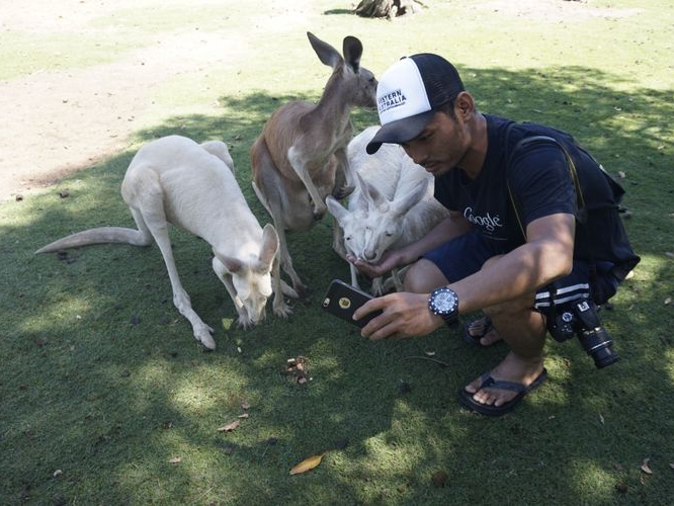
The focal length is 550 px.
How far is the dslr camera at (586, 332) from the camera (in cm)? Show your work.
Opposite edges: (571, 302), (600, 368)
Physical size ≈ 30.2 cm
Size in the image = √((600 - 571)² + (368 - 302)²) = 72 px
Depth = focal length × physical size / size in the image = 550 × 30.2 / 72 = 230.7 cm
